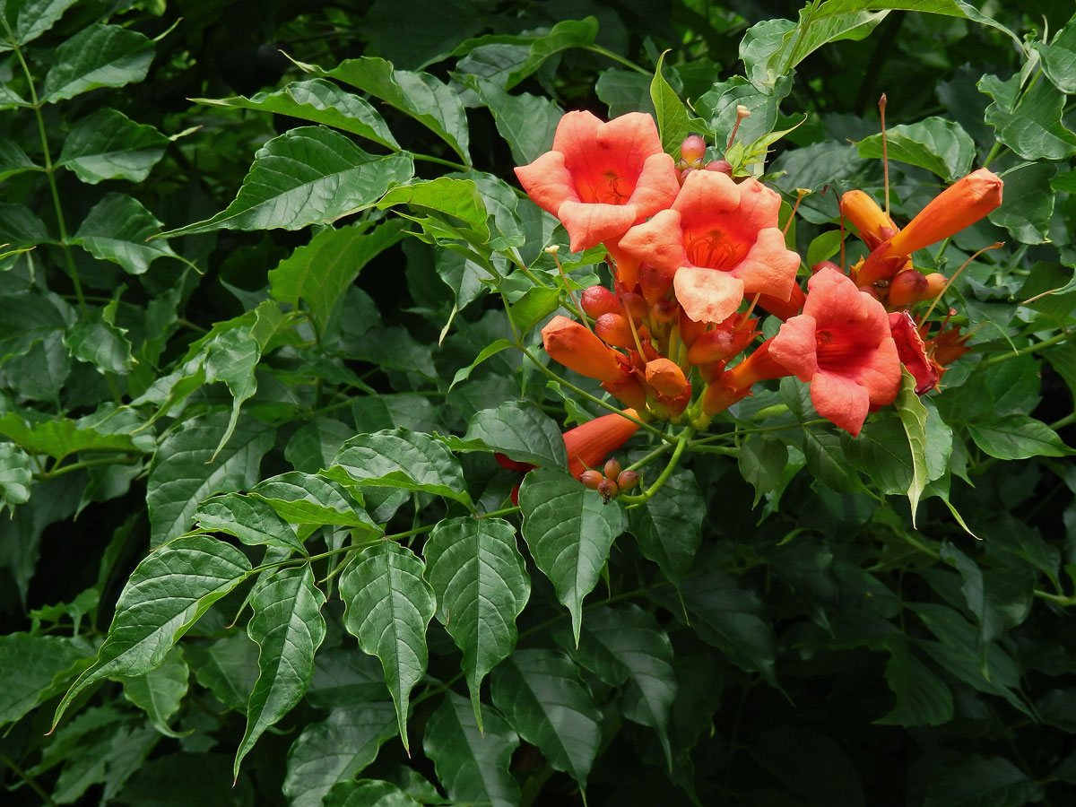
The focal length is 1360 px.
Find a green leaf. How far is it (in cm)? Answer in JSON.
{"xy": [307, 184], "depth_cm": 50.3}
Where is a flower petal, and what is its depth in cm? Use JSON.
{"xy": [707, 292], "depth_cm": 43.7}
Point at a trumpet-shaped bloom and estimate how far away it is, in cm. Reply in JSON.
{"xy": [716, 244], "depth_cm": 48.1}
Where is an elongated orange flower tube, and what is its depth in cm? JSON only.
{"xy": [950, 212], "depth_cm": 49.1}
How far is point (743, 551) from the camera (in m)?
0.639
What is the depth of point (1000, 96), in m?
0.545
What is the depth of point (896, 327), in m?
0.471
